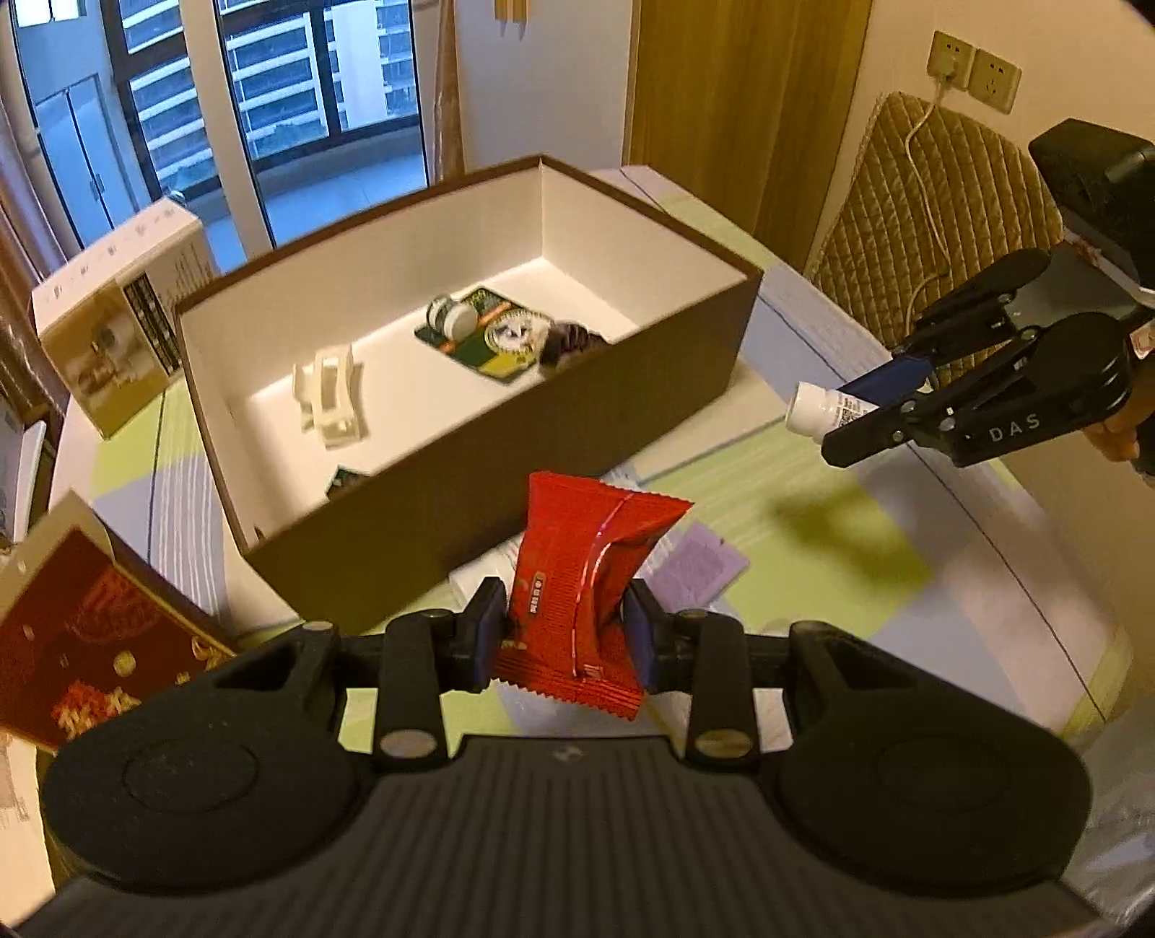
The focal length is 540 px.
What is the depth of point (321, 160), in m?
2.43
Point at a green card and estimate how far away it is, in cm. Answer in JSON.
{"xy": [491, 340], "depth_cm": 45.8}
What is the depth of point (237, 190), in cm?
125.6
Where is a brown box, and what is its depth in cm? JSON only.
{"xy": [636, 405], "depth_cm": 34.3}
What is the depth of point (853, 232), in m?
0.87
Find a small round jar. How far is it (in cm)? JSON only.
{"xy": [452, 318], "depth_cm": 43.7}
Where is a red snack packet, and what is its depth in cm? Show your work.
Position in the image: (585, 571)
Edges: (557, 699), (611, 486)
Size in pixels = sqrt((611 - 557)**2 + (699 - 486)**2) = 220 px
Real size ~ 5.8 cm
Depth = focal length * real size / size in pixels = 540 * 5.8 / 220 = 14.2 cm
